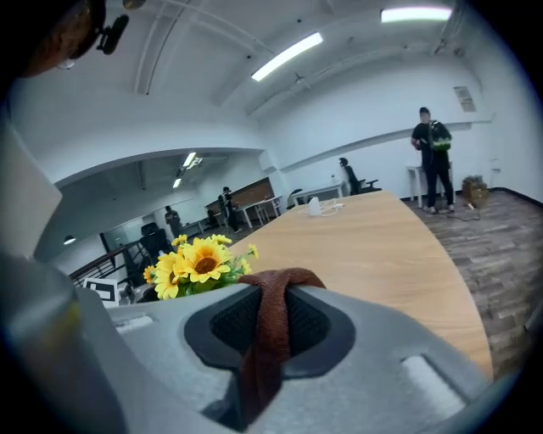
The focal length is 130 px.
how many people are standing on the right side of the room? just one
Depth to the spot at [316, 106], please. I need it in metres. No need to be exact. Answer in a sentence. The camera depth at the spot at [316, 106] is 2.3 m.
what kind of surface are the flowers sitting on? a light wooden table
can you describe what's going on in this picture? a gripper is holding a piece of reddish-brown fabric over a wooden table, with a bunch of yellow flowers nearby. behind it is a big white-walled office-like room with desks, chairs and long ceiling lights. a few people in dark clothes are standing around in the background.
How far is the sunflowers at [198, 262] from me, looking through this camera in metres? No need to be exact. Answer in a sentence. Measured from the camera, the sunflowers at [198, 262] are 0.2 m away.
